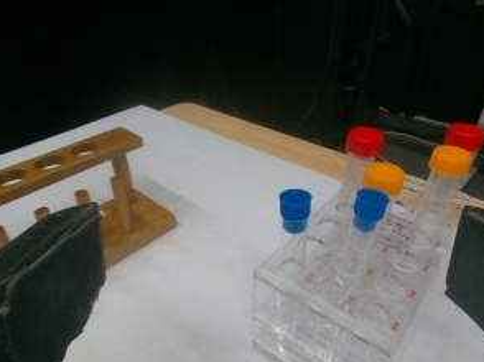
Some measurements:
Edge to edge, how wide is the red screw cap at (366, 137)?
1. 0.8 inches
2. 0.4 inches
3. 0.1 inches
4. 0.2 inches
1
Which one's further back, the red screw cap at (366, 137) or the wooden test-tube rack?
1. the red screw cap
2. the wooden test-tube rack
2
Sanity check: how long is the blue cap at (372, 199) really?
0.9 inches
